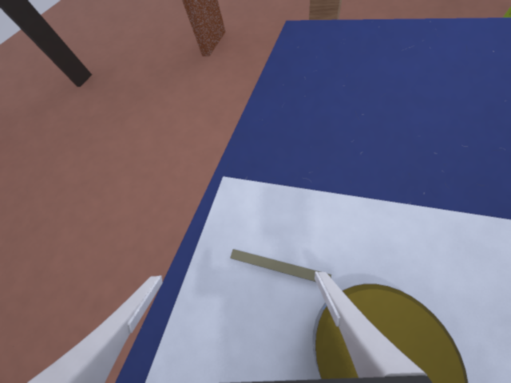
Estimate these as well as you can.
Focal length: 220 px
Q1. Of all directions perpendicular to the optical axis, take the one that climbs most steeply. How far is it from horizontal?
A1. about 30 degrees

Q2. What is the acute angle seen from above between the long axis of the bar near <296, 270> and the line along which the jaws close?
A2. about 17 degrees

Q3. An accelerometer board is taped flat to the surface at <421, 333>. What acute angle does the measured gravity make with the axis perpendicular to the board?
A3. about 0 degrees

